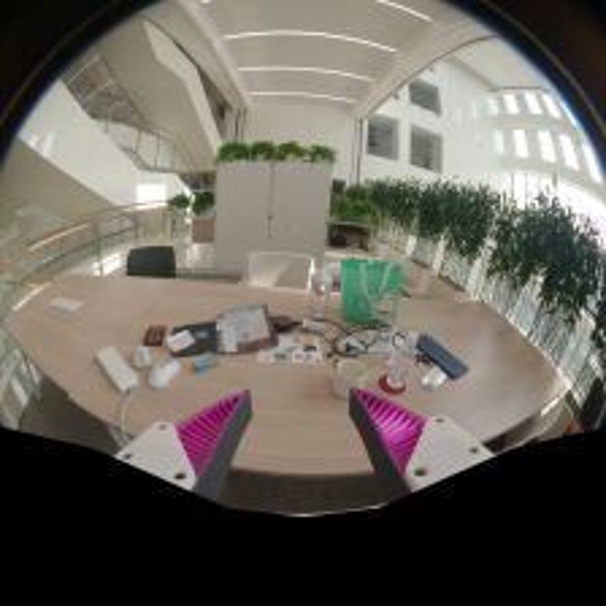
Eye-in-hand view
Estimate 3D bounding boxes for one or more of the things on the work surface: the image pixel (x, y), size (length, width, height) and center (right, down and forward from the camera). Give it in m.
1. beige mug: [347, 374], [0.089, 0.079, 0.076], [0.124, 0.209, 0.612] m

